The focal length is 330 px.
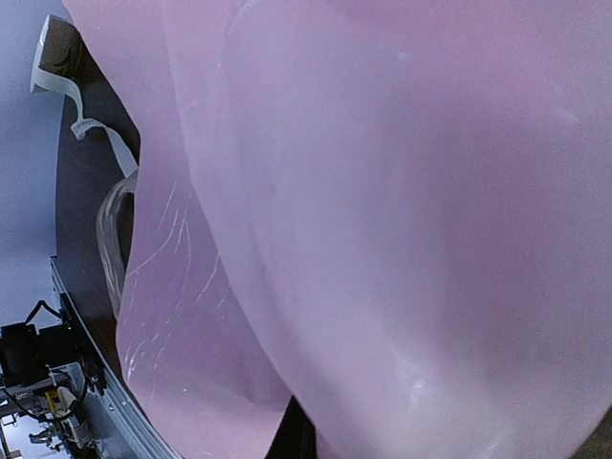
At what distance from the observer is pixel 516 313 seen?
78 mm

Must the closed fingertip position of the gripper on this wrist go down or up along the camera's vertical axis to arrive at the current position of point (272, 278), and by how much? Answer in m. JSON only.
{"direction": "up", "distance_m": 0.038}

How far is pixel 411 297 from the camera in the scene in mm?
92

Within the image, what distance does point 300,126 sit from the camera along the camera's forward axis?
0.107 metres

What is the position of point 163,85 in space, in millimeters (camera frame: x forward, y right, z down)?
(126, -66, -64)

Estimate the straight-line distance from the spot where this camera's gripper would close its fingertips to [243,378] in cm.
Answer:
2.7

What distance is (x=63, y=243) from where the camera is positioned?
41.2 centimetres

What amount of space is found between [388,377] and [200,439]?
80 mm

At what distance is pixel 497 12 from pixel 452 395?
0.119 metres

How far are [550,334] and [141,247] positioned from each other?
151 mm

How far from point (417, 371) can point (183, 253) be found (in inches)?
3.68

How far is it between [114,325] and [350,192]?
0.305 metres

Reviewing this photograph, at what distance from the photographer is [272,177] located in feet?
0.361

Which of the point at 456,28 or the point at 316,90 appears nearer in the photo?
the point at 456,28

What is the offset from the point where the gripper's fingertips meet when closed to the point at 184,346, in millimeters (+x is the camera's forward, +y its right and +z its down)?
(17, -49, -10)

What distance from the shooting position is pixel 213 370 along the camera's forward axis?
10.5cm

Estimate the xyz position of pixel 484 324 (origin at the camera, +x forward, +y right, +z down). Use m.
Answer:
(0.083, 0.051, 0.028)

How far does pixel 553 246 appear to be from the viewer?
7.4 centimetres

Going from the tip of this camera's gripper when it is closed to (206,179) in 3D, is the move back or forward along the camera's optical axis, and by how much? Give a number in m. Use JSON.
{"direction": "forward", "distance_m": 0.027}

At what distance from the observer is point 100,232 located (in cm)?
26.7

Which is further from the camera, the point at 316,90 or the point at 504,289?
the point at 316,90

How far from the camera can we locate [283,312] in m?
0.099

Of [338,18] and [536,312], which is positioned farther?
[338,18]

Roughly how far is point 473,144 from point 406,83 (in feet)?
0.094

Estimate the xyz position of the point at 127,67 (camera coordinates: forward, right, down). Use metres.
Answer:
(0.130, -0.091, -0.080)
